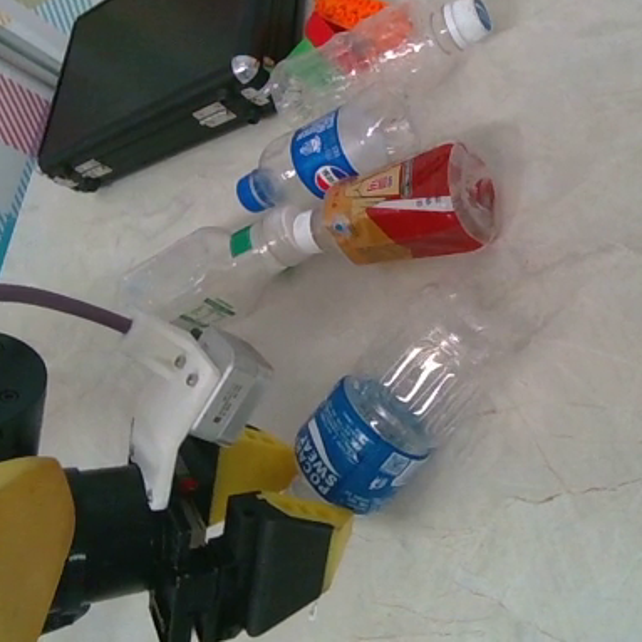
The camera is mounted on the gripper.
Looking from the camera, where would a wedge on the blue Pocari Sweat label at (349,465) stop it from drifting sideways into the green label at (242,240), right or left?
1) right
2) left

2

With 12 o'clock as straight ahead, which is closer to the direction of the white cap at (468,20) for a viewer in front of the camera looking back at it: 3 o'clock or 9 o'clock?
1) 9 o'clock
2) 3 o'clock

1

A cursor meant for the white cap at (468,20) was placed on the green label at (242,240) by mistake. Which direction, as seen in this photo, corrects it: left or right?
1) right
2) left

1

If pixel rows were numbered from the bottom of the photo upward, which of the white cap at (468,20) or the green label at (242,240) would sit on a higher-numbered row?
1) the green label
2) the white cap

2

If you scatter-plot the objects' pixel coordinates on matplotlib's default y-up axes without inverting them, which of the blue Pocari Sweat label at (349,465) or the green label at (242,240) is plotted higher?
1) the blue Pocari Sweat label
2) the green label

1

